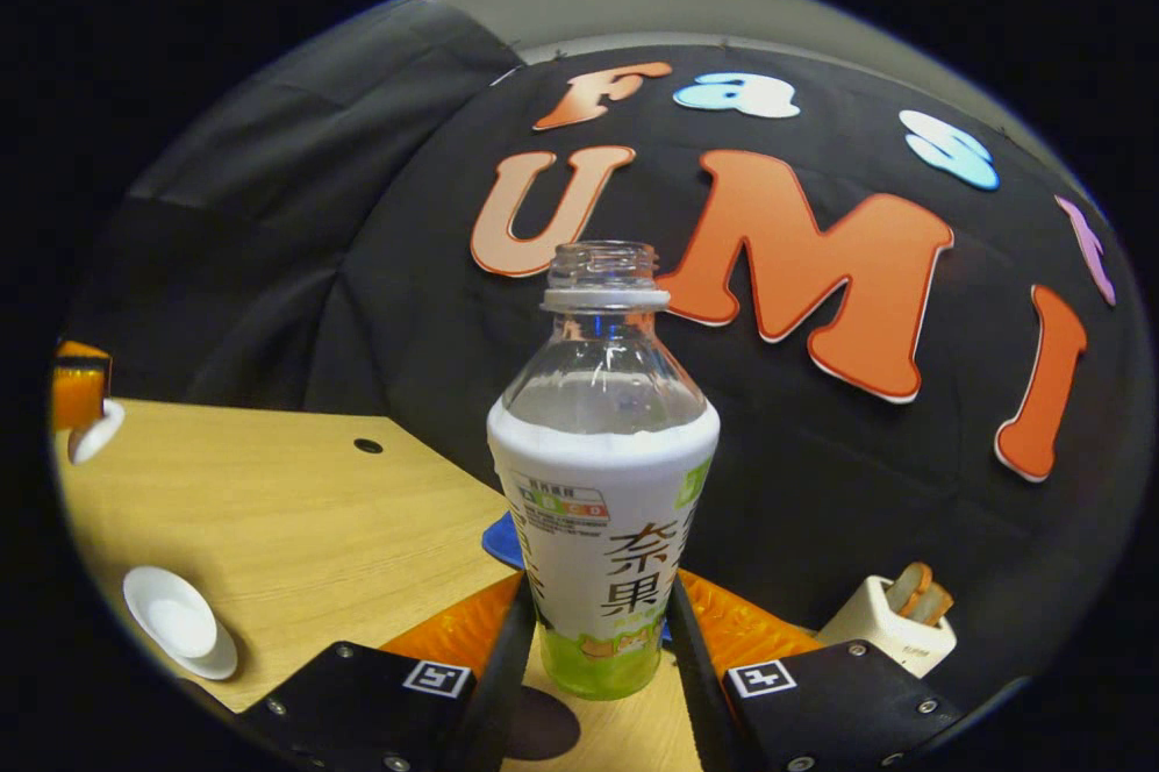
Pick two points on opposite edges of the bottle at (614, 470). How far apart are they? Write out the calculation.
Physical size: about 5.0 cm
Edges: (488, 437), (699, 493)
Apparent size = sqrt((699 - 488)^2 + (493 - 437)^2) = 218 px
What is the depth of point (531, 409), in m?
0.080
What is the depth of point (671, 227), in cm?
41.4
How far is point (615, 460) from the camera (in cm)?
7.1
